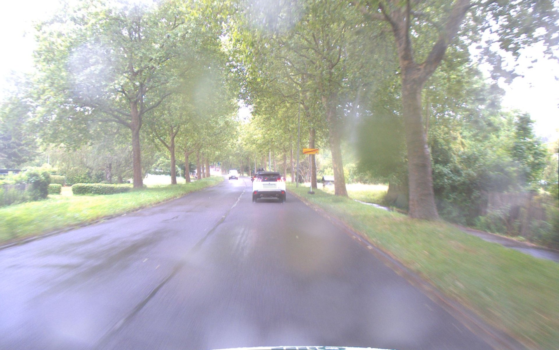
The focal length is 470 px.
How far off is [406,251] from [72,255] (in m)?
6.09

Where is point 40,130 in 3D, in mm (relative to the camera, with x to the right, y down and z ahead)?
(-16455, -2675, 31683)

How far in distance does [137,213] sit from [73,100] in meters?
17.1

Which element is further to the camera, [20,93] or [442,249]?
[20,93]

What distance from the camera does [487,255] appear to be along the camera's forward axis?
8059 mm

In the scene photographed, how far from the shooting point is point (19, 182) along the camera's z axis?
128 feet

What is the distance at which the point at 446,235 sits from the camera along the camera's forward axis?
10.6 m

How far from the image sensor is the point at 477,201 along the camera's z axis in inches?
937

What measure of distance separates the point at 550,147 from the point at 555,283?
717 inches

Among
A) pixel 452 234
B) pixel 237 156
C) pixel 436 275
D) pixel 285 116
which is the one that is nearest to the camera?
pixel 436 275

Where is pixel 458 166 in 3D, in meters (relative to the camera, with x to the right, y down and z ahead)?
(9.85, -0.32, 26.53)

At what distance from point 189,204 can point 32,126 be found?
1548 cm

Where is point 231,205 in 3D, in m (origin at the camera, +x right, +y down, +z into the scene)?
(-2.45, 1.49, 21.87)

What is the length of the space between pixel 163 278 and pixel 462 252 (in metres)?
5.09

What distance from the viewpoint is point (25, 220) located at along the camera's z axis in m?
12.1

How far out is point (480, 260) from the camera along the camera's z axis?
7.44 metres

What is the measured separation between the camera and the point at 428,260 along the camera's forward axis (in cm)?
750

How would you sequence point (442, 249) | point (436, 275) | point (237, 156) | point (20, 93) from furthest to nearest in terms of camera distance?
point (20, 93) → point (237, 156) → point (442, 249) → point (436, 275)

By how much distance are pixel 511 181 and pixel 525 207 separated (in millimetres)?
2291

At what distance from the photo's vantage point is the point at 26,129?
2835 centimetres

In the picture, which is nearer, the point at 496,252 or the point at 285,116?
the point at 496,252

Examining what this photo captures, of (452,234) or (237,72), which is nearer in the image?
(452,234)

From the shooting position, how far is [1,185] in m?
35.2
